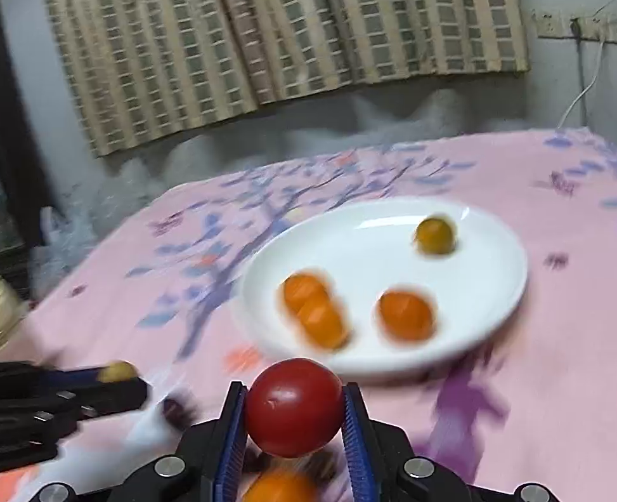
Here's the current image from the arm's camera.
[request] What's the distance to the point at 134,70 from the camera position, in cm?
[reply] 107.7 centimeters
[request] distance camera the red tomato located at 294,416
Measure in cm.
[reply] 9.9 centimeters
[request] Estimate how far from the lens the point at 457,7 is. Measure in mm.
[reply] 755 millimeters
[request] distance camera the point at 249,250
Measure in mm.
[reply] 468 millimeters
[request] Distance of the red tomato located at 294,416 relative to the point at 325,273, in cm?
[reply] 28.0 centimeters
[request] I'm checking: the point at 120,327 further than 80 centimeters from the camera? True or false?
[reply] False
